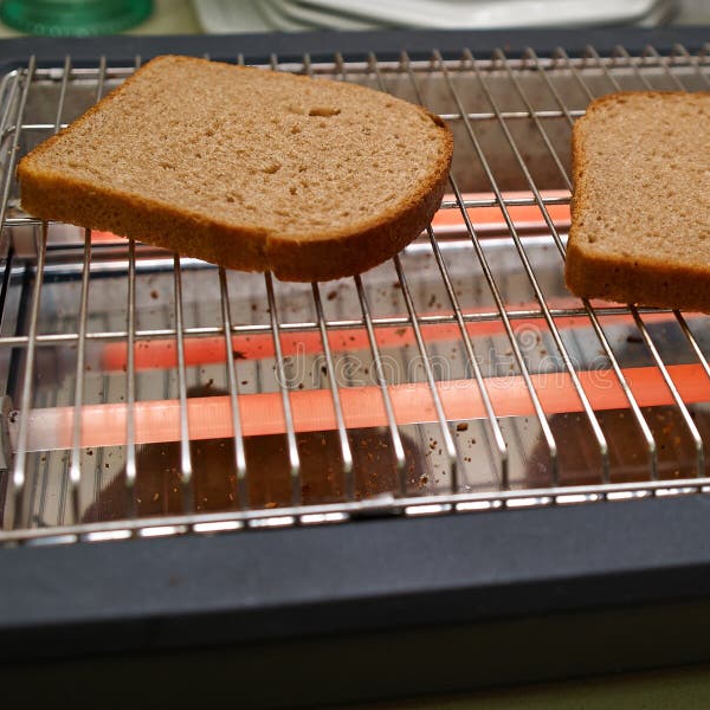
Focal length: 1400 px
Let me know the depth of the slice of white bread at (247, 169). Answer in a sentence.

The camera sees the slice of white bread at (247, 169) at a depth of 40.5 centimeters.

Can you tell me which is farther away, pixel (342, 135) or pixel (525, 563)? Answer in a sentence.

Checking pixel (342, 135) against pixel (525, 563), the farther from the camera turns out to be pixel (342, 135).

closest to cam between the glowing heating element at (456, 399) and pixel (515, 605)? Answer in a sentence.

From the camera's viewpoint, the closer of the glowing heating element at (456, 399) and pixel (515, 605) is pixel (515, 605).

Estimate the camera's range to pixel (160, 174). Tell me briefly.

The distance from the camera to pixel (160, 174) is 39.9 centimeters.

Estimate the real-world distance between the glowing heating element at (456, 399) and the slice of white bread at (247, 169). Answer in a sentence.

Taking depth into account, the glowing heating element at (456, 399) and the slice of white bread at (247, 169) are 9.1 centimeters apart.

